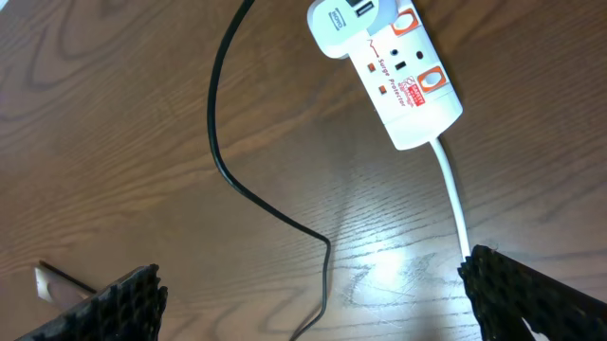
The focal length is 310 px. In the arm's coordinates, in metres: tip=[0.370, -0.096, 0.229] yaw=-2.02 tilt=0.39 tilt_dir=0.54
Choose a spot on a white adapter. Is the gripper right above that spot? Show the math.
White adapter: at (370, 29)
Spot straight below the gripper: (378, 155)
Error right in the picture ≈ -0.006 m
Error up in the picture ≈ 0.108 m
Picture right, in the arm's axes = (cos(yaw), sin(yaw)) = (cos(-2.02), sin(-2.02)) = (-0.434, -0.901)
Picture up, in the arm's axes = (-sin(yaw), cos(yaw)) = (0.901, -0.434)
Move = error right * picture right + error up * picture up = -0.006 * (-0.434, -0.901) + 0.108 * (0.901, -0.434) = (0.100, -0.041) m
Target = tip + move = (0.370, -0.096) + (0.100, -0.041) = (0.470, -0.137) m
Length of the move = sqrt(0.100^2 + (-0.041)^2) = 0.108 m
Lined up (within 0.02 m)? 0.108 >= 0.02, so no
